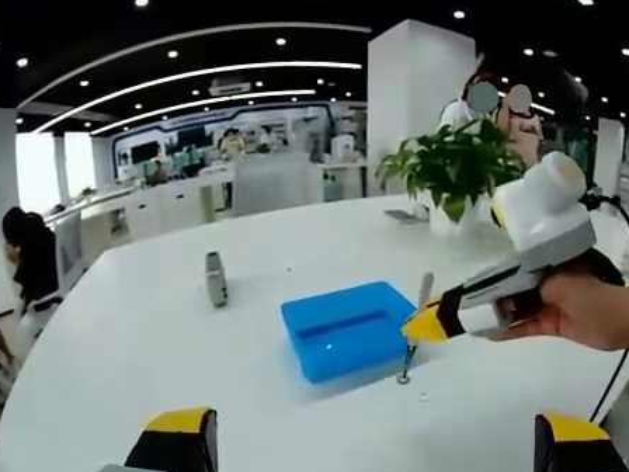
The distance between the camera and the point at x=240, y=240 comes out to 88.1 centimeters.
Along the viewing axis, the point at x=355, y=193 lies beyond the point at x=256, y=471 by 421.6 centimeters.
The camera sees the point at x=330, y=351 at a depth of 32.0 centimeters.
